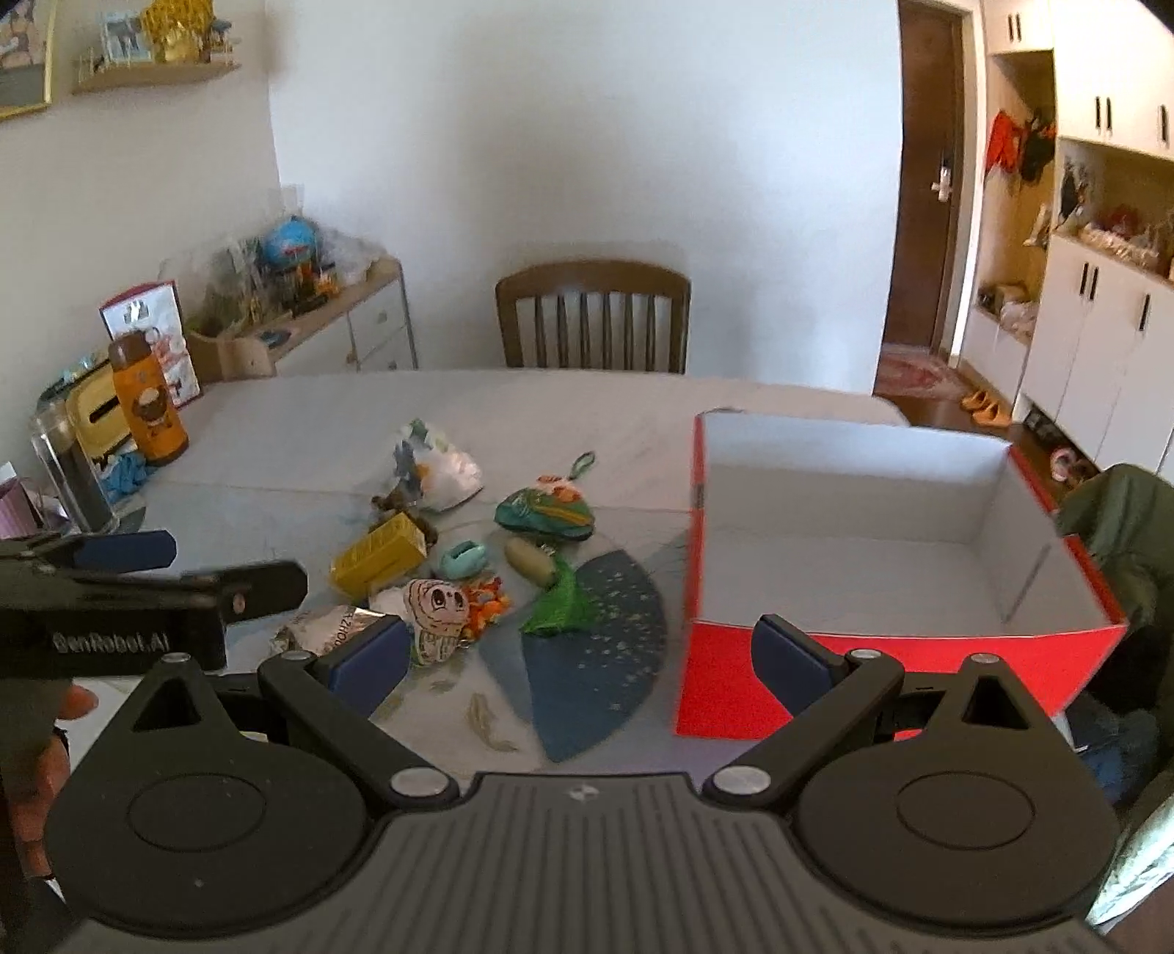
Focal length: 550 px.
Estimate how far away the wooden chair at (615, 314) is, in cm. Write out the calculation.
Physical span ~ 45.0 cm
Edges: (496, 311), (689, 317)
Apparent span = sqrt((689 - 496)**2 + (317 - 311)**2) = 193 px
Depth = focal length * physical span / apparent span = 550 * 45.0 / 193 = 128.2 cm
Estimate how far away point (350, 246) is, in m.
1.25
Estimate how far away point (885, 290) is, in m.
1.21
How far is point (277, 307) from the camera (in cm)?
110.4
